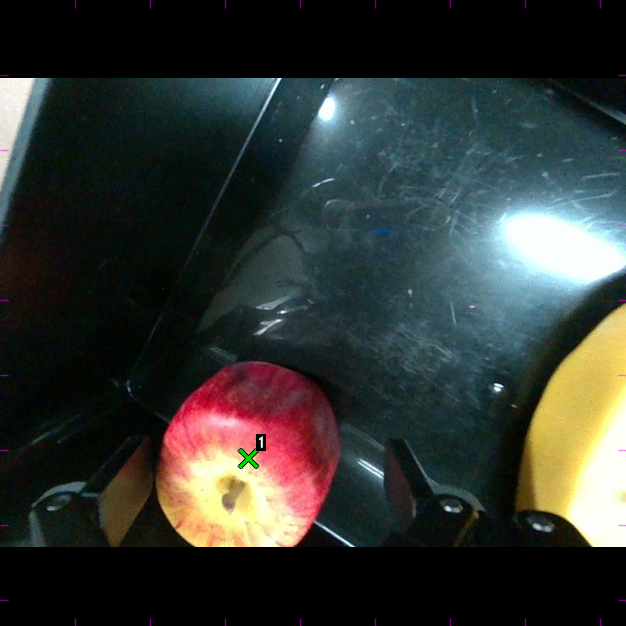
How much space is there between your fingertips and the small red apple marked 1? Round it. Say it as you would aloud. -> Three centimetres.
